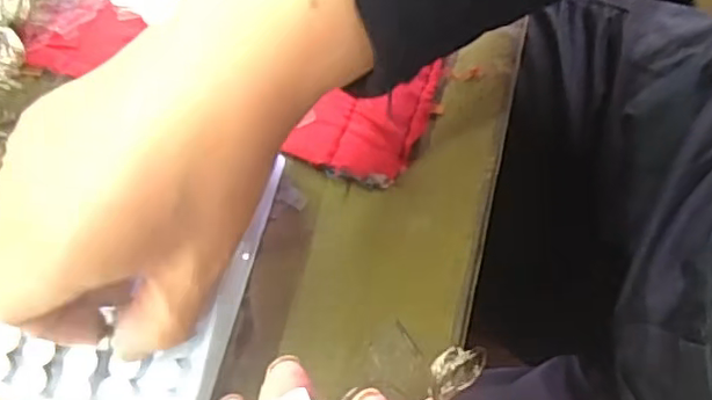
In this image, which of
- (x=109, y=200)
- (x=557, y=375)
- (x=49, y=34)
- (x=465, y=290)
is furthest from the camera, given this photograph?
(x=557, y=375)

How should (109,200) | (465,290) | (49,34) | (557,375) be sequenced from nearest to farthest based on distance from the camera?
(109,200), (465,290), (49,34), (557,375)

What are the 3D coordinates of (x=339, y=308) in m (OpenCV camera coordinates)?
(-0.007, 0.046, 0.290)

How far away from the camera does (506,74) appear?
0.321 meters

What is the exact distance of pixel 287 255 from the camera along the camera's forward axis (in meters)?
0.299

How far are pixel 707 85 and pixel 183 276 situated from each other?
1.177 ft

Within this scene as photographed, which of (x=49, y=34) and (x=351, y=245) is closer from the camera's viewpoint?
(x=351, y=245)

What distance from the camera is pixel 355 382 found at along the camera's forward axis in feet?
0.909

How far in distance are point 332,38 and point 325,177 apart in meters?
0.111

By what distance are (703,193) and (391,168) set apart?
20.0 cm

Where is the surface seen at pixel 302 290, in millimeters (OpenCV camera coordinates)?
(-23, 39, 294)

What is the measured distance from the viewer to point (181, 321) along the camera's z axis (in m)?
0.226

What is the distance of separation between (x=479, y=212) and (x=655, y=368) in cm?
13.0

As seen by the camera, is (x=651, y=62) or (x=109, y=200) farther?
(x=651, y=62)

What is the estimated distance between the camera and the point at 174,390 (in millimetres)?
256

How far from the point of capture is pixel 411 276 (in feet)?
0.957

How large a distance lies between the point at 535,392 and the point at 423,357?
0.148m

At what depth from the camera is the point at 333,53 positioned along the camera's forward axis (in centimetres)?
20.7

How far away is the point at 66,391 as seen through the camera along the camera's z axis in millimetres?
259

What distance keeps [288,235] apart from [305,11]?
123 millimetres

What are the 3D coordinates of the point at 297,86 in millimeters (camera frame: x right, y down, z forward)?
(-17, -33, 206)

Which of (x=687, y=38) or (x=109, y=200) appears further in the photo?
(x=687, y=38)

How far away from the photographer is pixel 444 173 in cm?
30.4
